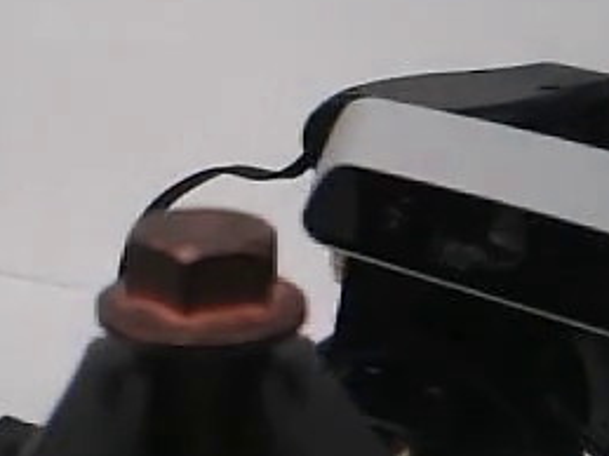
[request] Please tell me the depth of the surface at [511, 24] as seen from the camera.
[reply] 74.0 centimetres
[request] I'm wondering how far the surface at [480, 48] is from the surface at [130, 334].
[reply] 66.8 centimetres
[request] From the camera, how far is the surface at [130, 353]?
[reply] 10.8 centimetres
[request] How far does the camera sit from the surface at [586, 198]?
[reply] 21.0 centimetres
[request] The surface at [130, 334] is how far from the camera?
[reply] 10.3 centimetres
